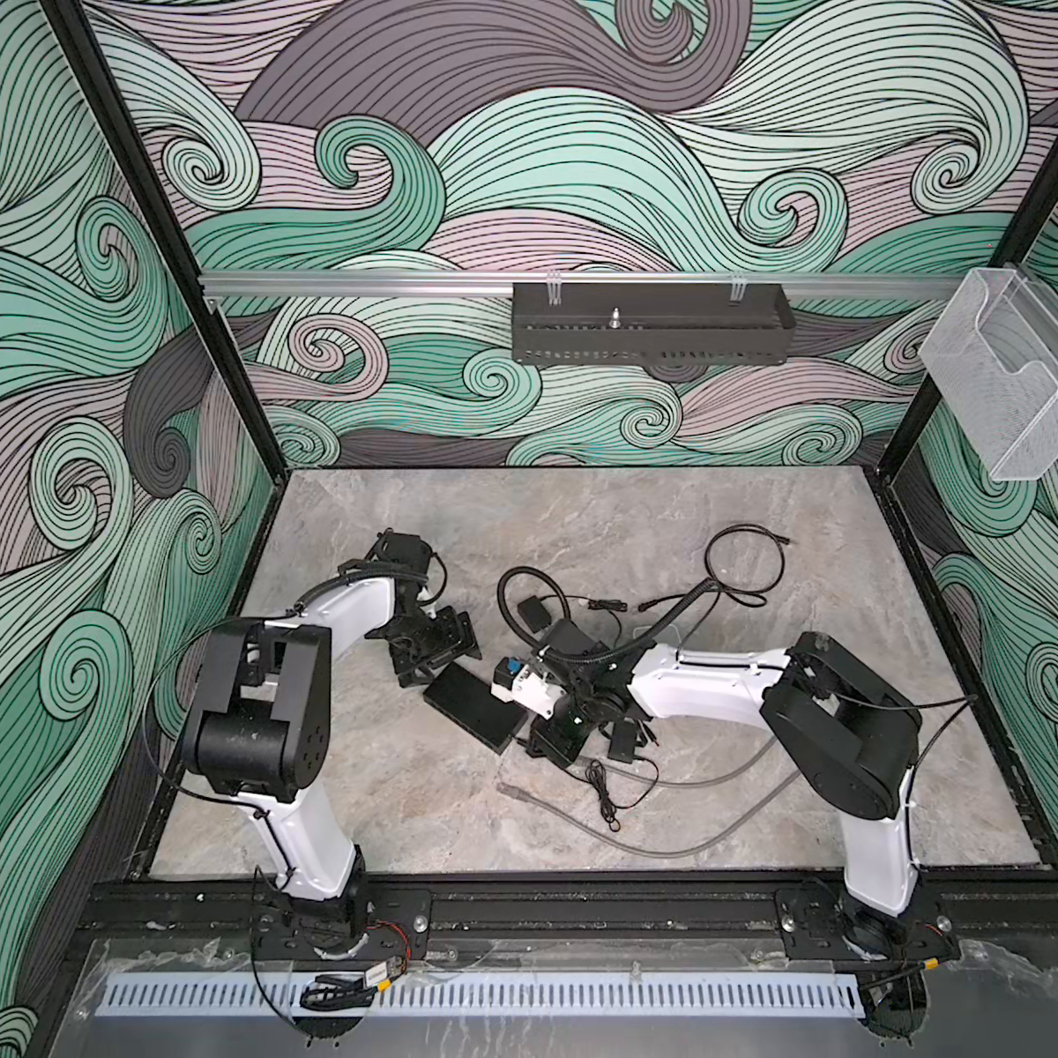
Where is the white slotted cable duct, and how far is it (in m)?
(626, 994), 0.708 m
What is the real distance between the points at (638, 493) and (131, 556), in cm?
82.2
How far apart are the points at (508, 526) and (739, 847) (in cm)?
62.3
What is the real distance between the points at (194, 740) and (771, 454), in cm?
109.3
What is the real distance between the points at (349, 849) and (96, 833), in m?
0.375
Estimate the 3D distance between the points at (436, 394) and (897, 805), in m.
0.947
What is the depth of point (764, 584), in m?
1.075
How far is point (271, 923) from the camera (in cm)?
73.1
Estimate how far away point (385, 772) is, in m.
0.866
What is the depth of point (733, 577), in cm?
109.0
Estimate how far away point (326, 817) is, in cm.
60.5
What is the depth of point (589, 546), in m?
1.133
